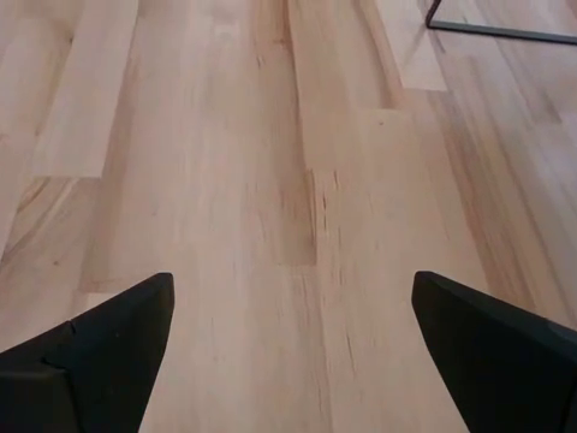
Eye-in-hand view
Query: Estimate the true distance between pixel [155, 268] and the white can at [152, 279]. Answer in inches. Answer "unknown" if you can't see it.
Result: unknown
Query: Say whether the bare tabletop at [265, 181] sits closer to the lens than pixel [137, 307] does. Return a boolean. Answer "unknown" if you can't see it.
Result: false
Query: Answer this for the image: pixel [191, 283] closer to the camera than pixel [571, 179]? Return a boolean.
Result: true
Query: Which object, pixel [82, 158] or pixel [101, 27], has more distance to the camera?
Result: pixel [101, 27]
